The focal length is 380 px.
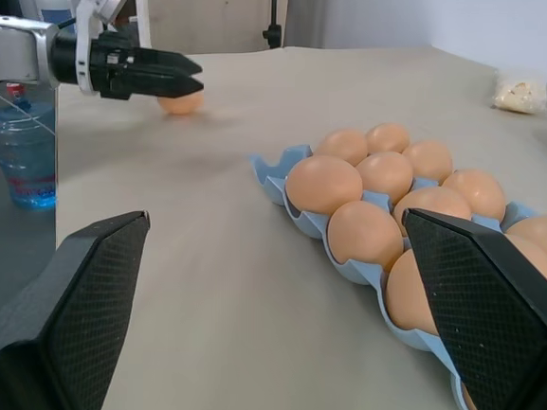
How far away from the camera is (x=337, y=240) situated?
0.690ft

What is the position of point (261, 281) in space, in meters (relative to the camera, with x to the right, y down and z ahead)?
(-0.008, 0.046, 0.226)

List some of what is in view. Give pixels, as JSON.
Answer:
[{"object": "carton", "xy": [274, 173]}, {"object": "loose egg", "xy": [181, 101]}, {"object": "water bottle", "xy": [24, 154]}]

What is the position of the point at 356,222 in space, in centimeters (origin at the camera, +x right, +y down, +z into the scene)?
(4.6, 1.0, 20.9)

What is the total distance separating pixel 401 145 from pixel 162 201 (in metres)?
0.198

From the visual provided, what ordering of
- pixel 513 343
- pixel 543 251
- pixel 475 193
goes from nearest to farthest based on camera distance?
1. pixel 513 343
2. pixel 543 251
3. pixel 475 193

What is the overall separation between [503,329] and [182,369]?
147mm

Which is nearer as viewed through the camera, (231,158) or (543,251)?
(543,251)

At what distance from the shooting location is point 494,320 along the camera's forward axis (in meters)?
0.069

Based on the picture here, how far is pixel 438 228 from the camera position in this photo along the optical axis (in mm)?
88

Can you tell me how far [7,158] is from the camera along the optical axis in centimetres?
123.5

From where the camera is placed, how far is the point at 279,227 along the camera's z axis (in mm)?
270

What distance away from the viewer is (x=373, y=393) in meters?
0.174

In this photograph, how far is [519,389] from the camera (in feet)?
0.207

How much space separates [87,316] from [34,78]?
13.66 inches

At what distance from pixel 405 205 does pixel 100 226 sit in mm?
195

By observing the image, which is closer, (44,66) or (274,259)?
(274,259)

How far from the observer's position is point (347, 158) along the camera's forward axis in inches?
11.38
